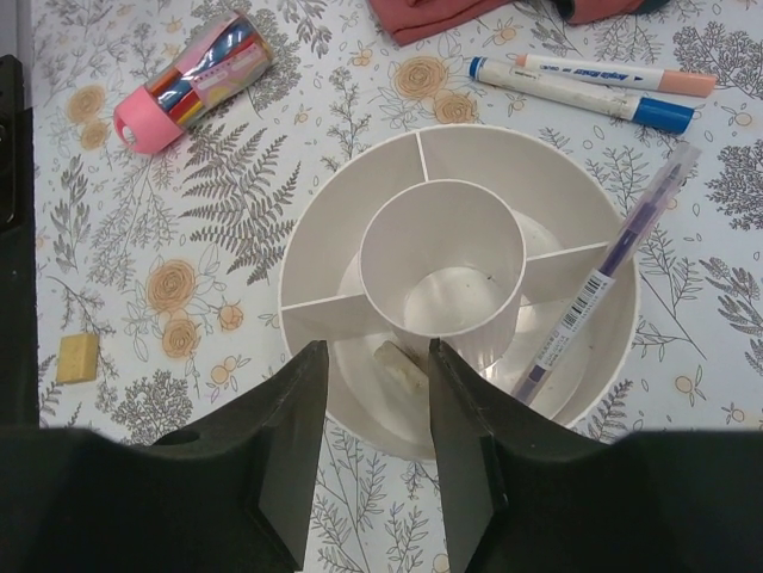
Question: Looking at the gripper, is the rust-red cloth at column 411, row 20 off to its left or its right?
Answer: right

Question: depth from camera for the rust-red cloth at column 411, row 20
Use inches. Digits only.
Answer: 13.6

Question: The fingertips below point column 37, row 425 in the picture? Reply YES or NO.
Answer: NO

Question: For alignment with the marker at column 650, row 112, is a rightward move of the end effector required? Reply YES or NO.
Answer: YES

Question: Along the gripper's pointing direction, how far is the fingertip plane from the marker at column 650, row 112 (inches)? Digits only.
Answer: 7.4

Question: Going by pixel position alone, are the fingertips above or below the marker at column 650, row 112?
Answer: below

